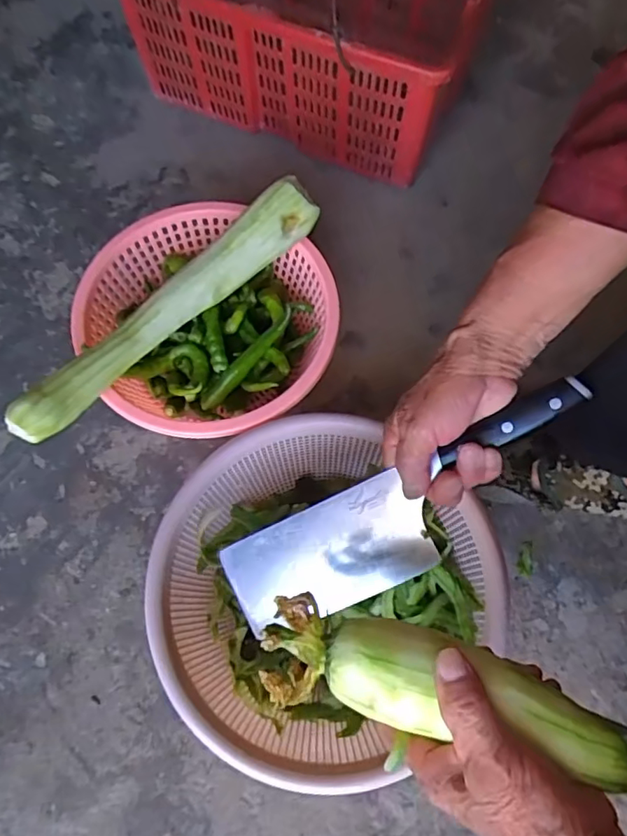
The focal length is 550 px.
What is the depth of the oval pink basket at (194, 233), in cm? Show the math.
Endpoints: (70, 320), (339, 320)
Physical size ≈ 27.0 cm
Apparent size = 339 - 70 = 269 px
Depth = focal length · physical size / apparent size = 550 · 27.0 / 269 = 55.2 cm
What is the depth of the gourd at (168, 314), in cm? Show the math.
Endpoints: (10, 432), (308, 195)
Physical size ≈ 33.3 cm
Apparent size = √((308 - 10)² + (432 - 195)²) = 381 px
Depth = focal length · physical size / apparent size = 550 · 33.3 / 381 = 48.1 cm
